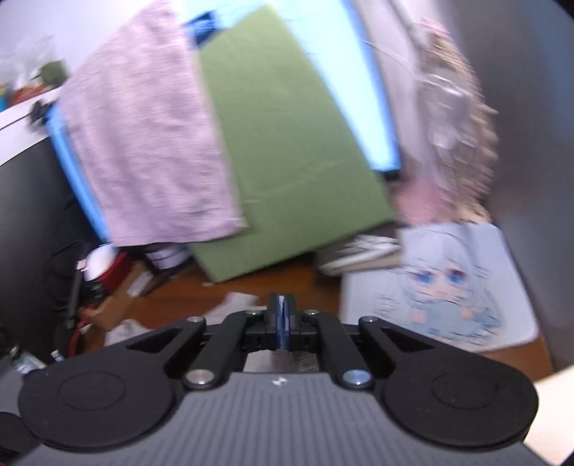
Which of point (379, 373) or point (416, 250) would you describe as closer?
point (379, 373)

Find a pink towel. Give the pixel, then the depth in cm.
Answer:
(144, 143), 31.7 cm

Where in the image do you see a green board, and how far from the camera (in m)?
[287,143], 0.294 m

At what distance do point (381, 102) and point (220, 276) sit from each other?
0.345 metres

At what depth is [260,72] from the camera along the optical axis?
0.861ft

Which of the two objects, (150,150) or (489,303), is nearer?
(489,303)

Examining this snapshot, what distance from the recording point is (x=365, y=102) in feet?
0.911

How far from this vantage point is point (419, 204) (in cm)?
35.6

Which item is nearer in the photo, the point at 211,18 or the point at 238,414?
the point at 238,414

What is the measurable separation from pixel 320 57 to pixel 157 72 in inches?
7.79

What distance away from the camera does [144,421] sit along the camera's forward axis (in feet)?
0.127

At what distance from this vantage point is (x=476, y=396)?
42 millimetres

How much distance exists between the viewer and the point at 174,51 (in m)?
0.243

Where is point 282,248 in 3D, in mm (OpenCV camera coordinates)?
(-3, 13, 367)

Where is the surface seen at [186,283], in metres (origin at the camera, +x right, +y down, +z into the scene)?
(-0.182, 0.081, 0.473)

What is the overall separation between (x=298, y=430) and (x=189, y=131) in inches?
12.77

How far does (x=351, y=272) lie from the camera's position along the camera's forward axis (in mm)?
310

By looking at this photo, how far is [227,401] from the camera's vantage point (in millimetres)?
49

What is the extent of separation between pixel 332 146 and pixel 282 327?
0.780 feet
